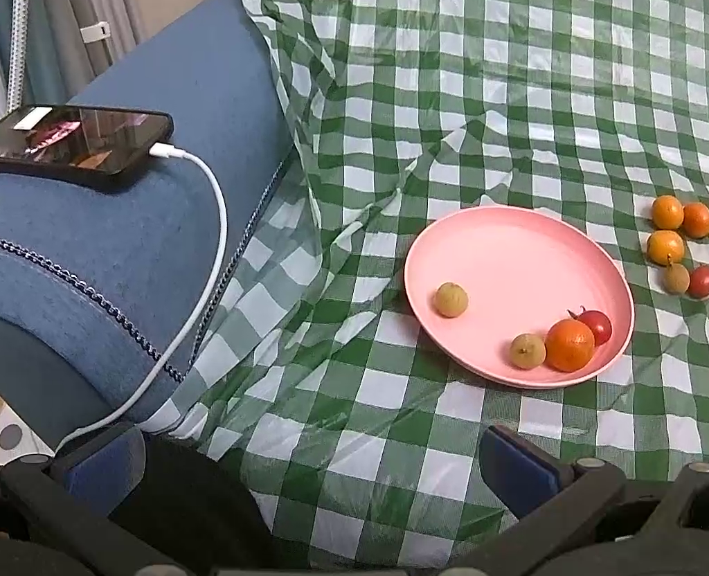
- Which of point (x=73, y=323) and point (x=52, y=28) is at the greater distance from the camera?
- Point (x=52, y=28) lies farther out.
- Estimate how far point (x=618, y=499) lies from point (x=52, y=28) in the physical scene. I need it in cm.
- Best guess: 93.6 cm.
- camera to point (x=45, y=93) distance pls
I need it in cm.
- Depth: 71.1 cm.
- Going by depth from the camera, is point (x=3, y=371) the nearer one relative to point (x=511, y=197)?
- yes
